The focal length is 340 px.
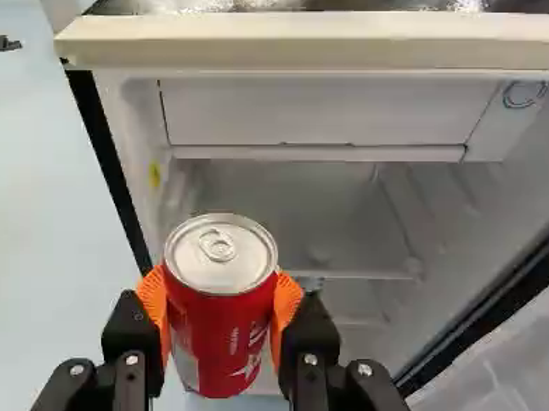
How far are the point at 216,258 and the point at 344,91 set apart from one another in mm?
261

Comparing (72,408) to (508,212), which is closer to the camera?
(72,408)

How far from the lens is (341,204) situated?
730mm

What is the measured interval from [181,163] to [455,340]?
48.0 cm

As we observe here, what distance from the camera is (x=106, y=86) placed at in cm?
24.0

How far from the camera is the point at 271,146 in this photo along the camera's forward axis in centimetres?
40.0

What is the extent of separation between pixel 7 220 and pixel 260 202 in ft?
3.282

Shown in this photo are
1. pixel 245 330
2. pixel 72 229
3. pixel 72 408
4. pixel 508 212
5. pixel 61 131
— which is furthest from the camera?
pixel 61 131

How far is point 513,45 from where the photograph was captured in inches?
9.29

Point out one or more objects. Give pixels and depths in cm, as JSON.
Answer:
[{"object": "open fridge", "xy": [353, 41], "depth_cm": 22.9}]

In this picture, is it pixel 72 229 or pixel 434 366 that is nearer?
pixel 434 366

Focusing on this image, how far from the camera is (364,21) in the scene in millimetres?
244

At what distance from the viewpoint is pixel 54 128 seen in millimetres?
1519

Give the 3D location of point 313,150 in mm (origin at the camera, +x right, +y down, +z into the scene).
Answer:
(44, -63, 408)

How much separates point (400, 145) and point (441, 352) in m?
0.353

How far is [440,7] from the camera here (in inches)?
10.55

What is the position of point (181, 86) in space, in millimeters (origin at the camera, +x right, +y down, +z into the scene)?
(-92, -117, 327)

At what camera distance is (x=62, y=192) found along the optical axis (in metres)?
1.206
